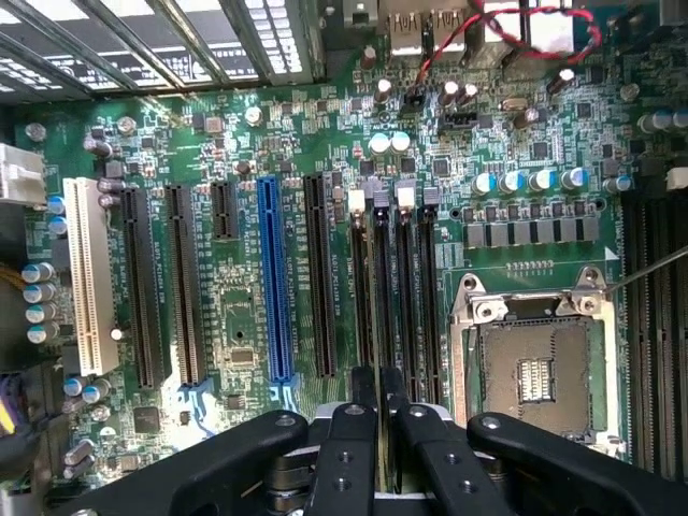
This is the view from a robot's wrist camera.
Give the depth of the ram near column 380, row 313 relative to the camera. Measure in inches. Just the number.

7.6

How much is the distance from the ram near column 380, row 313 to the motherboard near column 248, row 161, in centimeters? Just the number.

9.2

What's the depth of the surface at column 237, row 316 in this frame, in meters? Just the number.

0.197

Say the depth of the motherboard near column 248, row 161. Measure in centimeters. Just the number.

19.4

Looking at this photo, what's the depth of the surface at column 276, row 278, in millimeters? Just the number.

187

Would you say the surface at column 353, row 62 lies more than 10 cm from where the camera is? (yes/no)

Yes

